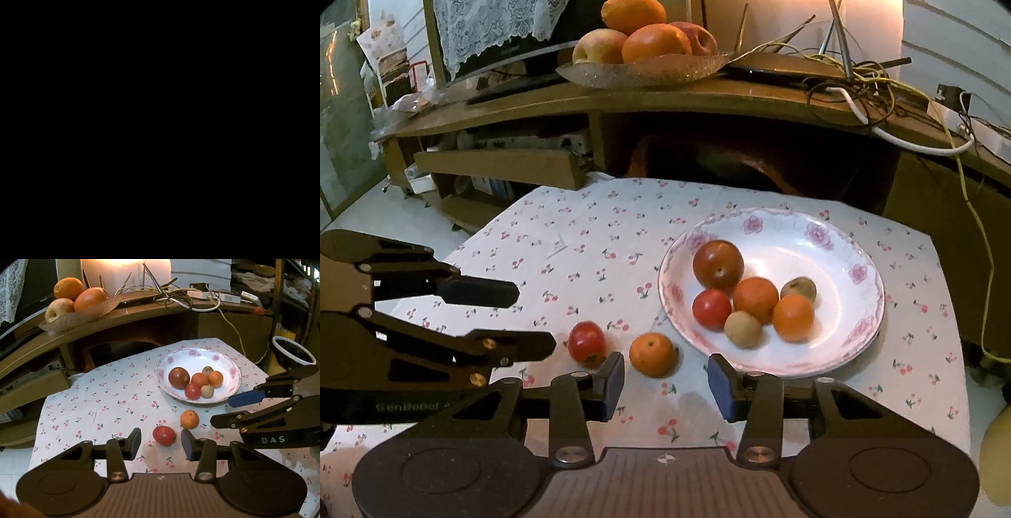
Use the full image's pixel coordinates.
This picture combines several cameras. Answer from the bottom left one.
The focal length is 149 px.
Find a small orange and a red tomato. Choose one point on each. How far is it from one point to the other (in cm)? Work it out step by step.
Small orange: at (189, 419), depth ~ 22.8 cm
Red tomato: at (164, 435), depth ~ 20.9 cm
Gap across the image ~ 4.5 cm
Depth gap = 22.8 - 20.9 = 1.9 cm
Total distance = sqrt(gap across the image**2 + depth gap**2) = sqrt(4.5**2 + 1.9**2) = 4.9 cm
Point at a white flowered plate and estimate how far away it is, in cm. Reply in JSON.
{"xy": [230, 370], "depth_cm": 30.1}
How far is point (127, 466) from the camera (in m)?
0.20
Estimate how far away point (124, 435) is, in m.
0.24
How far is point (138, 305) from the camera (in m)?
0.39
